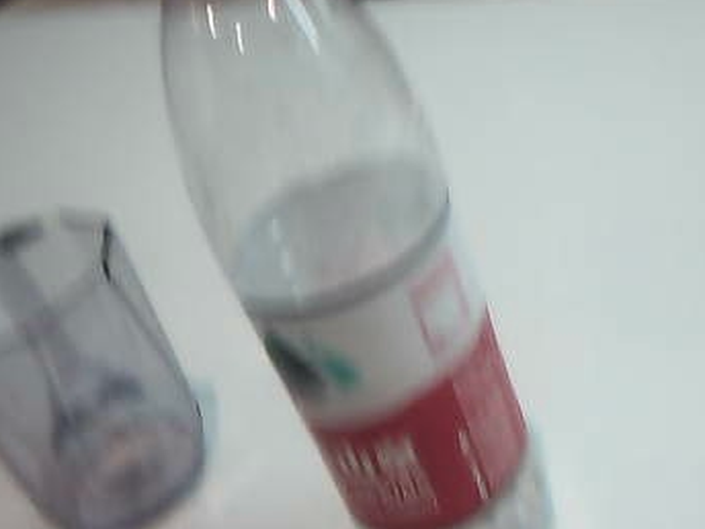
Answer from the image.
Seen from the camera, of the surface at (693, 1) and the mug located at (62, 382) the further one is the surface at (693, 1).
Seen from the camera, of the surface at (99, 132) and the surface at (490, 37) the further one is the surface at (99, 132).
Seen from the camera, of the bottle located at (349, 277) and the surface at (626, 292) the further one is the surface at (626, 292).
Seen from the camera, of the surface at (410, 484) and the surface at (220, 70) the further one is the surface at (410, 484).
The distance separating the bottle located at (349, 277) and the mug located at (62, 382) is roughly 146 mm.
The surface at (548, 353) appears at a camera distance of 373 mm.
